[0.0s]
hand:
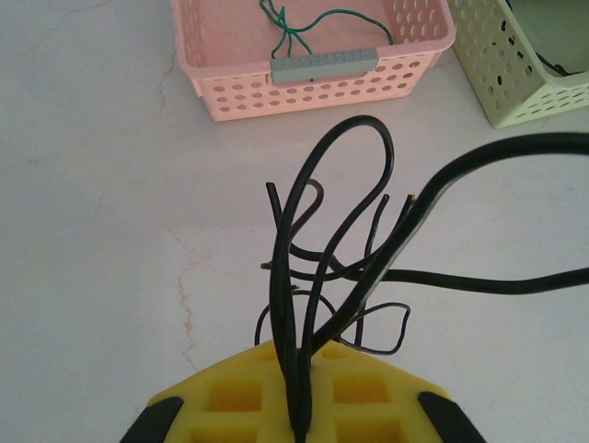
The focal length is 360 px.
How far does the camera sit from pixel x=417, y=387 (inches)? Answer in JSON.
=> {"value_in": 2.6}
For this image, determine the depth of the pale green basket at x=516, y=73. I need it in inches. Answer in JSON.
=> {"value_in": 11.5}
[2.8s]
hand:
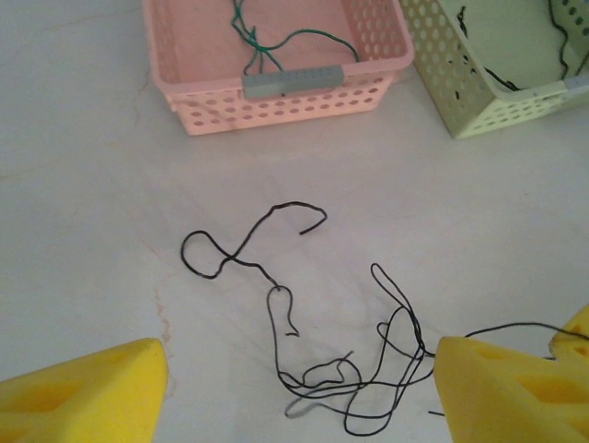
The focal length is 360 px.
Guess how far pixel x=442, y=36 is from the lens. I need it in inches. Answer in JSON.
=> {"value_in": 13.0}
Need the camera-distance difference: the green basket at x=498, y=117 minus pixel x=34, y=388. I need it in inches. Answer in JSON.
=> {"value_in": 10.5}
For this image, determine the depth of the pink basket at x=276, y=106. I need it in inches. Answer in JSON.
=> {"value_in": 12.6}
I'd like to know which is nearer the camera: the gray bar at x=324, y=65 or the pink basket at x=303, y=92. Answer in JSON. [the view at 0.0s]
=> {"value": "gray bar"}
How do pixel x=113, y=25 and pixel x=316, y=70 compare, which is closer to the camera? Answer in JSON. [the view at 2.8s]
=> {"value": "pixel x=316, y=70"}
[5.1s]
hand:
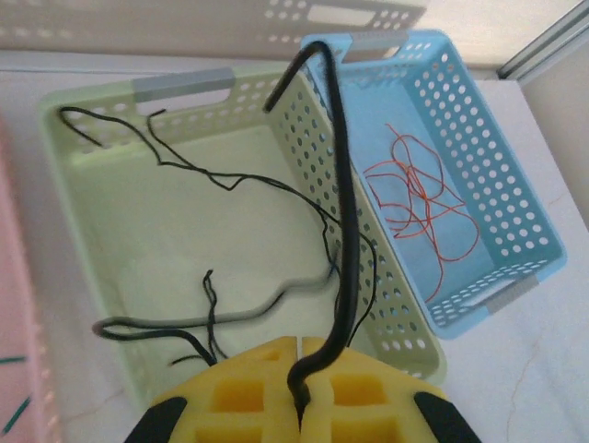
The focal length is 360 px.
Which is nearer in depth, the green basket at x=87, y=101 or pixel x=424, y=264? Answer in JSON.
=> {"value": "green basket at x=87, y=101"}
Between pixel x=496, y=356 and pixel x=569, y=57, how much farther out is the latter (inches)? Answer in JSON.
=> {"value_in": 6.0}
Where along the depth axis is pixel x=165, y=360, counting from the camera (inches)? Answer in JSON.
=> {"value_in": 11.0}
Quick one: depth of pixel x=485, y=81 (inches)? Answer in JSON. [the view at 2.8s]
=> {"value_in": 11.6}
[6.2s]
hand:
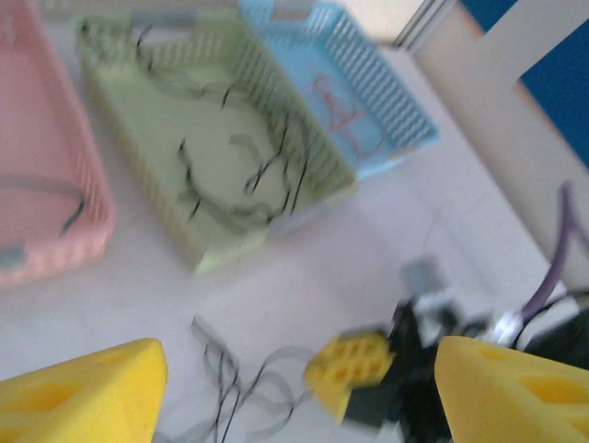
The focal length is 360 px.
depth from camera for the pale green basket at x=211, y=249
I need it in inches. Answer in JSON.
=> {"value_in": 12.3}
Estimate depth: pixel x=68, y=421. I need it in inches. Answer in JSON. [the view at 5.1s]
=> {"value_in": 9.8}
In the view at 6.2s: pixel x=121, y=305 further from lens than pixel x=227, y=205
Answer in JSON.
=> {"value": false}
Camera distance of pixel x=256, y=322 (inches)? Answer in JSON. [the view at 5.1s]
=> {"value_in": 12.4}
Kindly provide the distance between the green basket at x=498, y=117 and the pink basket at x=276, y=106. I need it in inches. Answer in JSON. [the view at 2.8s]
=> {"value_in": 8.1}
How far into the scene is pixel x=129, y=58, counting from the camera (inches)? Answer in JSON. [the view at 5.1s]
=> {"value_in": 14.1}
